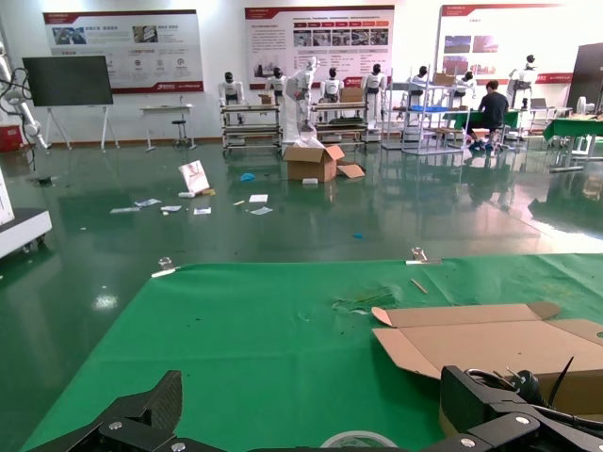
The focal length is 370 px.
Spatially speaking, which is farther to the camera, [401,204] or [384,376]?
[401,204]

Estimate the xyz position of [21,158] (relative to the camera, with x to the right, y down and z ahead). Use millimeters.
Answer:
(-4109, -970, 5408)

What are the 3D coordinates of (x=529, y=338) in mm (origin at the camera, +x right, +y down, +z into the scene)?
(333, 166, 529)

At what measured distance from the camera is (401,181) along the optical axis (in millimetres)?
4311

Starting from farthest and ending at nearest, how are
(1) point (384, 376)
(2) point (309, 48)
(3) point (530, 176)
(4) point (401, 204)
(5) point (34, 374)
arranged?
(2) point (309, 48) → (3) point (530, 176) → (4) point (401, 204) → (5) point (34, 374) → (1) point (384, 376)

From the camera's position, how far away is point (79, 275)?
2268 millimetres

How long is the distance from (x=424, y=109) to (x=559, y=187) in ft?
6.557

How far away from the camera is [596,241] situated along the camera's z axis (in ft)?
8.792

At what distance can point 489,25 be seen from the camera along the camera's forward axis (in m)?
5.648

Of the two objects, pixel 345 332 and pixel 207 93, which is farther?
pixel 207 93

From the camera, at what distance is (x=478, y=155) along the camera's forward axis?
5367mm

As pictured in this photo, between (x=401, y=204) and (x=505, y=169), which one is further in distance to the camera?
(x=505, y=169)

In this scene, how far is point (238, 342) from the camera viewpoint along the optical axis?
0.580 metres

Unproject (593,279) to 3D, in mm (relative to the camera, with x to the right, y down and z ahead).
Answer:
(591, 111, 734)

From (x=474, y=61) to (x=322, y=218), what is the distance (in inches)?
173.75

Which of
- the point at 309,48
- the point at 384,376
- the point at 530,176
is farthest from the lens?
the point at 309,48

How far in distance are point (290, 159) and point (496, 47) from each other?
4.008m

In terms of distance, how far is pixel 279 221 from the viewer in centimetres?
319.2

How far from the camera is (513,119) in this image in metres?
5.515

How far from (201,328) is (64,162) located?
5.733 m

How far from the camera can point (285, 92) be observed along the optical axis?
184.30 inches

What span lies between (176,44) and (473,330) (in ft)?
19.847

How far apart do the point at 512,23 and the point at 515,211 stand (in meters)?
3.941
